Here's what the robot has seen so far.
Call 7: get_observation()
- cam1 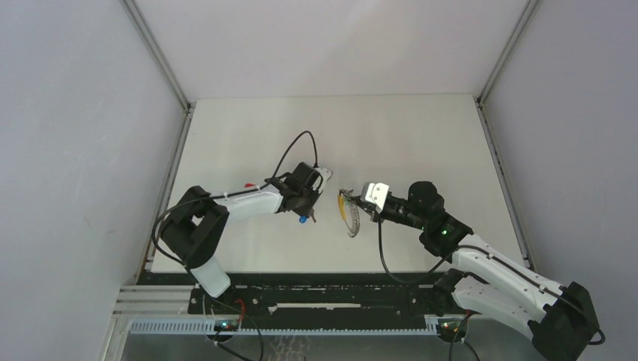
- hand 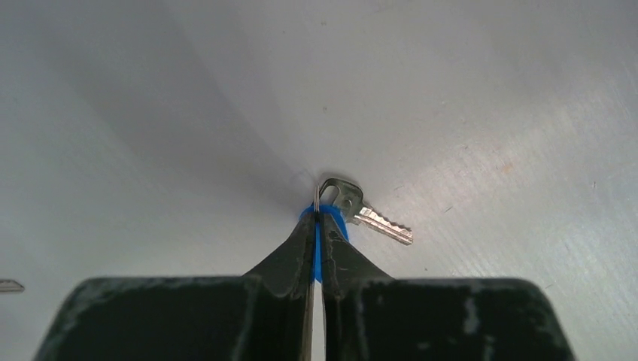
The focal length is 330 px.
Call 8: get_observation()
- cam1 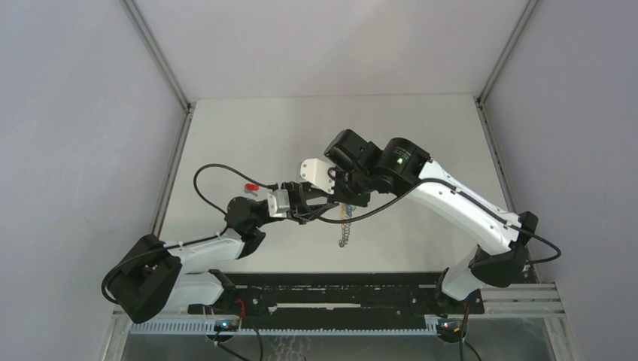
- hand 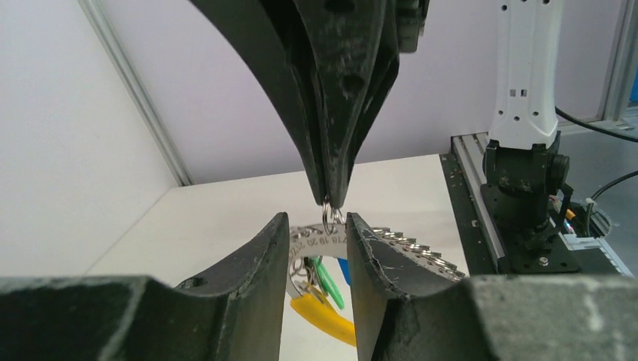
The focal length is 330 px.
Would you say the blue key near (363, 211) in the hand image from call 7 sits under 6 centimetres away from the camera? no
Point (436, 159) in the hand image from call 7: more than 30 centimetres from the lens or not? no
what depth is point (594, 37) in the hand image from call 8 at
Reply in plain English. The depth of point (594, 37) in the hand image from call 8 is 59.1 centimetres.
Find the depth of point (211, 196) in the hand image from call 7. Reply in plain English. Point (211, 196) in the hand image from call 7 sits 15.5 centimetres from the camera.
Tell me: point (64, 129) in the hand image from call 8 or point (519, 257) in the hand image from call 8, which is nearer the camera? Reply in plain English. Comparing point (64, 129) in the hand image from call 8 and point (519, 257) in the hand image from call 8, the smaller distance from the camera belongs to point (519, 257) in the hand image from call 8.
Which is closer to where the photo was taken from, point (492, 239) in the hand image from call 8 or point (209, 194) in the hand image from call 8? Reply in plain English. Of the two, point (492, 239) in the hand image from call 8 and point (209, 194) in the hand image from call 8, the one nearest the camera is point (492, 239) in the hand image from call 8.
